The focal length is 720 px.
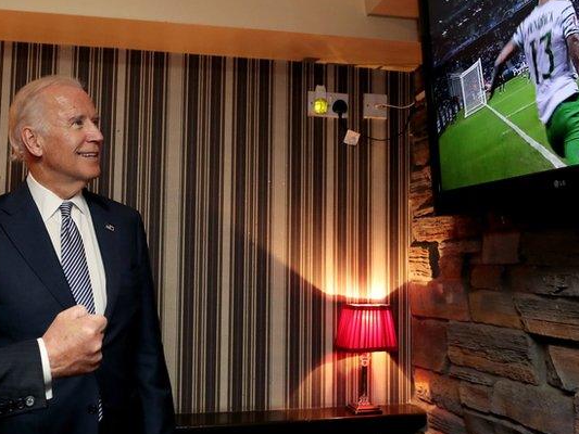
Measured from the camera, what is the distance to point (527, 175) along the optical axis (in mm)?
1972

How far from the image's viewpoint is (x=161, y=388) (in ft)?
7.68

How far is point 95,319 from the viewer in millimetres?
1423

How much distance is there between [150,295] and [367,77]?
1646mm

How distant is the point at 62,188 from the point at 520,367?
1.58 metres

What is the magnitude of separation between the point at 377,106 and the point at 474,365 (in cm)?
134

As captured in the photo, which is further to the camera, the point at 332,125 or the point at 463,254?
the point at 332,125

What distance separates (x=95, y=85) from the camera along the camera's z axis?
3137mm

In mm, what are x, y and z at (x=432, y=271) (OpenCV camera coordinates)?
(613, 234, 3106)

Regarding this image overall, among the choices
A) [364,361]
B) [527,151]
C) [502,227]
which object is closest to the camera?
[527,151]

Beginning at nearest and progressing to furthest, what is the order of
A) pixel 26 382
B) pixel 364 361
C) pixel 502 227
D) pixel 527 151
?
pixel 26 382, pixel 527 151, pixel 502 227, pixel 364 361

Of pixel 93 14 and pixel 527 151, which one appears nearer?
pixel 527 151

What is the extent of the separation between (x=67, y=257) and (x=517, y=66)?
140 cm

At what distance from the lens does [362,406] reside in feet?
10.1

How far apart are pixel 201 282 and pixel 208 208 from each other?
329mm

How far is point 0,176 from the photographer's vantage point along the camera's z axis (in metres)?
3.00

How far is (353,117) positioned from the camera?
135 inches

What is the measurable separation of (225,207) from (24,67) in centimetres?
106

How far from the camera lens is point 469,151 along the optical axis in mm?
2237

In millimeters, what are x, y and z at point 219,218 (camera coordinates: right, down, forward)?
(-313, 7, 3234)

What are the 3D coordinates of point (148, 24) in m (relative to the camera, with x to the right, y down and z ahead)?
(-0.55, -0.76, 2.79)

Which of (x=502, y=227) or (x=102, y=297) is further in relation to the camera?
(x=502, y=227)

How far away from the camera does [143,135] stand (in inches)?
125
